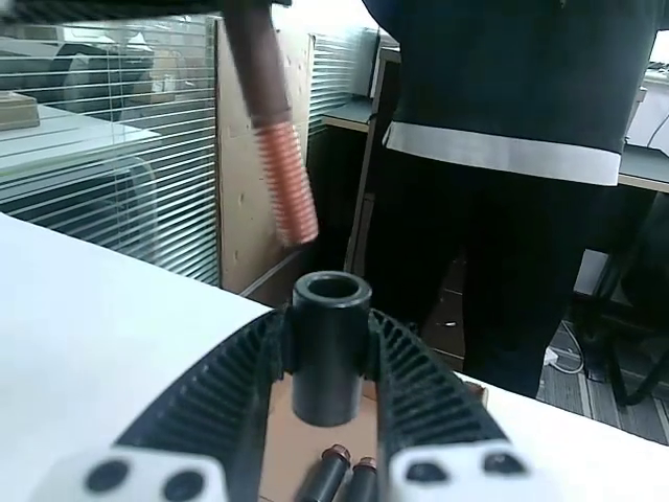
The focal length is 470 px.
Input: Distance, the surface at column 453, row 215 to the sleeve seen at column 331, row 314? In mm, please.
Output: Approximately 707 mm.
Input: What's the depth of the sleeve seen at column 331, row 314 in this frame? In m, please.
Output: Approximately 0.127 m.
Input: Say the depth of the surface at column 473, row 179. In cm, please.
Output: Approximately 75.3 cm.
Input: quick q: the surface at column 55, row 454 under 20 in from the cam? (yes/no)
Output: Yes.
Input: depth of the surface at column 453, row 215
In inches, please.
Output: Approximately 31.7 in.
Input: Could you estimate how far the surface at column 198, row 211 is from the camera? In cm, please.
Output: Approximately 111.4 cm.
